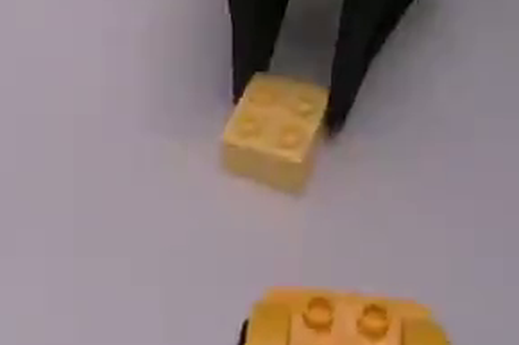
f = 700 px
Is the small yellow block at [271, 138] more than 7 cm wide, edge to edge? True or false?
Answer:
false
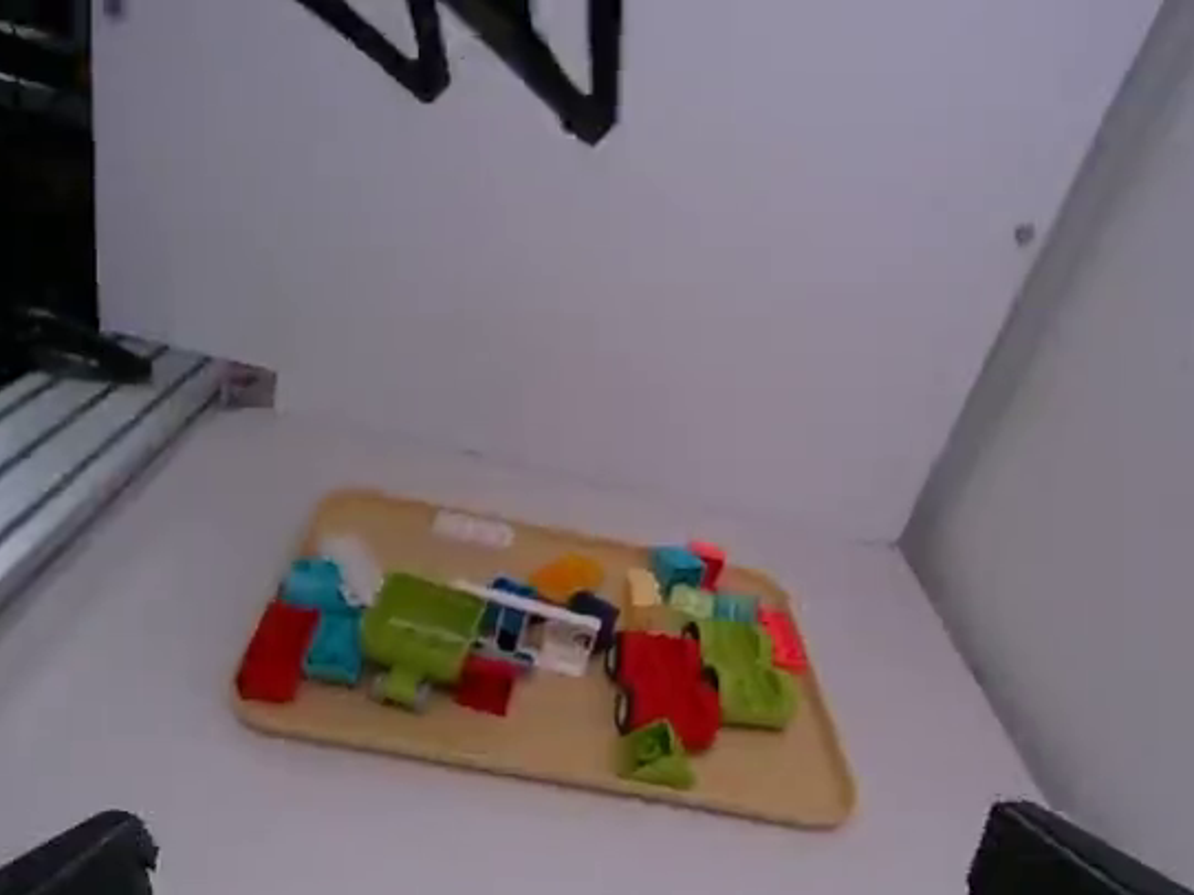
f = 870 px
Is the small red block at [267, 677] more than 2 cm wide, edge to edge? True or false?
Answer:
true
